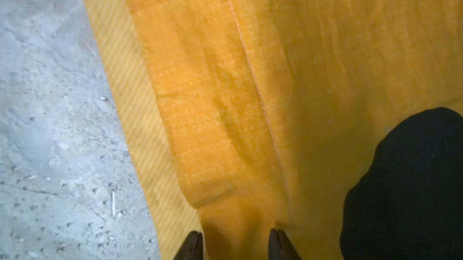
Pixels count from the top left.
Only counting the approach direction, the large black round ear at <435, 237> is forward of the fingertip plane by 2.8 cm.
Laterally, the large black round ear at <435, 237> lies away from the gripper tips by 12.5 cm to the right.
